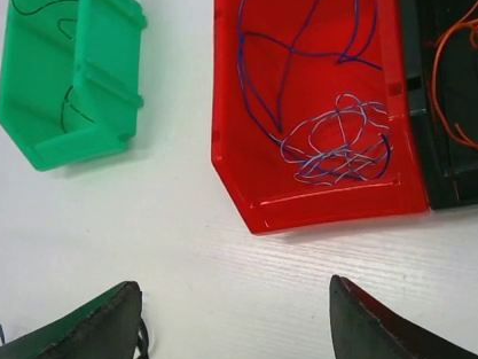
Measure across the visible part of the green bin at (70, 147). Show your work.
Physical span ≈ 13.1 cm
Edges: (1, 58), (139, 64)
Span in pixels = sqrt((139 - 1)^2 + (64 - 58)^2) = 138 px
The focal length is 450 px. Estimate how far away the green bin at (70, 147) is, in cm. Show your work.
Depth = focal length * physical span / span in pixels = 450 * 13.1 / 138 = 42.7 cm
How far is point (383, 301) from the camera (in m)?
0.29
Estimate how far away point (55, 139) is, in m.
0.42
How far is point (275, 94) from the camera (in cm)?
33.6
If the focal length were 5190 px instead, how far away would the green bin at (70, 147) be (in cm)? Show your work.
Depth = focal length * physical span / span in pixels = 5190 * 13.1 / 138 = 492.7 cm
